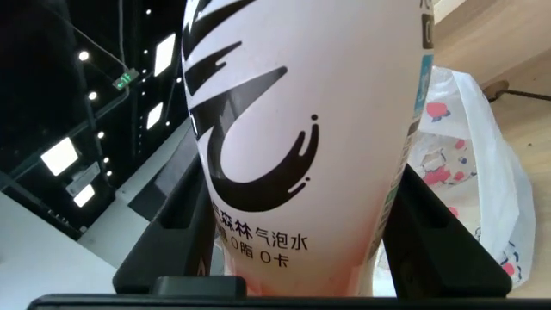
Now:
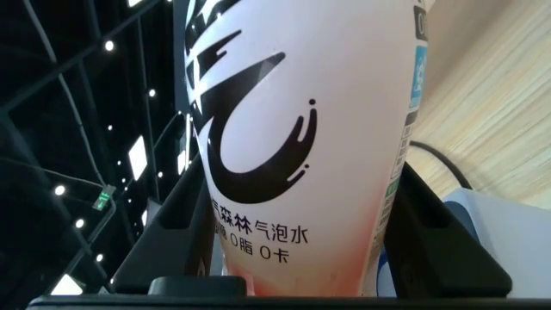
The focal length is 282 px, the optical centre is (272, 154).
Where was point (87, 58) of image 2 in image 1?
out of view
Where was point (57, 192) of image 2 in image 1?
[81, 57]
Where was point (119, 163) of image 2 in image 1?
[145, 51]
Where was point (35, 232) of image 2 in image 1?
[50, 87]
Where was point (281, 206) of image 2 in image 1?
moved
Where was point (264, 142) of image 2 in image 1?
moved
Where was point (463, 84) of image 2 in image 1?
out of view
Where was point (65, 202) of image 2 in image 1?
[85, 69]
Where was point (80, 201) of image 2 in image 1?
[101, 72]
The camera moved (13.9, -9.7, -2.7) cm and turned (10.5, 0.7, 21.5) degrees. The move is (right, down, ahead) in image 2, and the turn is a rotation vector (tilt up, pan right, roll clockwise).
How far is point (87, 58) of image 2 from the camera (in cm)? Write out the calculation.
In image 1: out of view, so can't triangulate
Depth by eye ≈ 337.1 cm
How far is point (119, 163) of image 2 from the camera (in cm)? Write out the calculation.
In image 1: (145, 51)
Lens distortion: small
Corrected for the turn = (145, 51) rotated by (-10.5, -0.7, -21.5) degrees = (126, 157)
Disparity in x = 126 - 119 = 7 px, too small to triangulate
Depth by eye ≈ 441.0 cm
